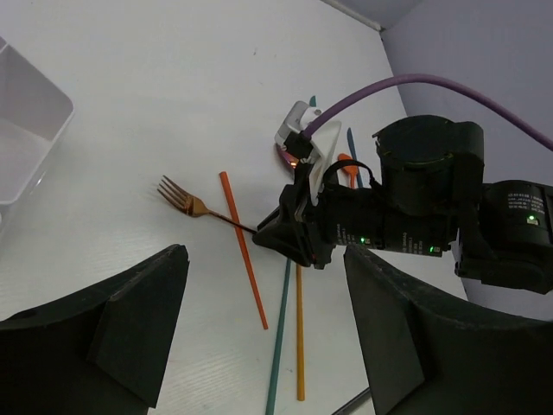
[request] Is the copper fork sitting left or right of the fingertips? Use a full sentence.
[reply] For alignment with the copper fork, the direction of travel is left.
[request] Could you estimate how far the orange stick at (225,181) is from the fingertips of the gripper, in mm? Use a full sentence.
[reply] The distance from the fingertips to the orange stick at (225,181) is 261 mm.
[request] how much further does the gripper need to advance to be level with the copper fork
(in mm) Use a full sentence.
[reply] For the fingertips to be even with the copper fork, the arm must advance 150 mm.
[request] Estimate the distance between the fingertips and the teal stick at (273,384). (in mm) Reply in plain English.
[reply] Distance from the fingertips to the teal stick at (273,384): 276 mm.
